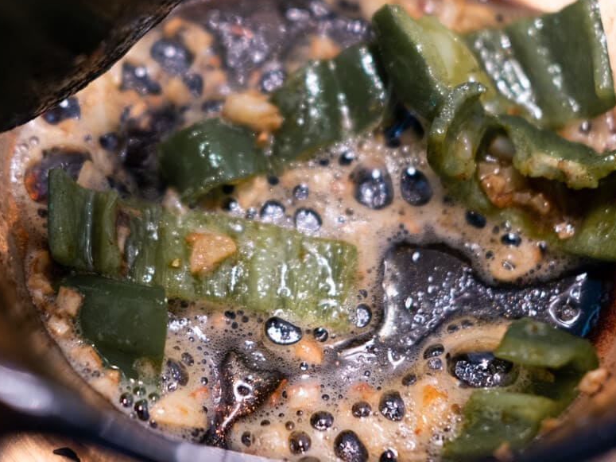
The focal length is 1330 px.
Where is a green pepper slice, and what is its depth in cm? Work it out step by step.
Location: (231, 278)
Opposite edges: (51, 218), (349, 289)
Span in the image = sqrt((349 - 51)**2 + (289 - 218)**2) = 306 px
True span ~ 5.8 cm
Depth = focal length * true span / span in the image = 1330 * 5.8 / 306 = 25.2 cm
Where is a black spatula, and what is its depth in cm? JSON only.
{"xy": [60, 8], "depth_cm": 25.3}
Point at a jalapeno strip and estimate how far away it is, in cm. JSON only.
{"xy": [534, 157], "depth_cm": 24.7}
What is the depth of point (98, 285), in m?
0.244
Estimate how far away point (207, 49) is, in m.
0.284
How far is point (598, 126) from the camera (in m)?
0.272
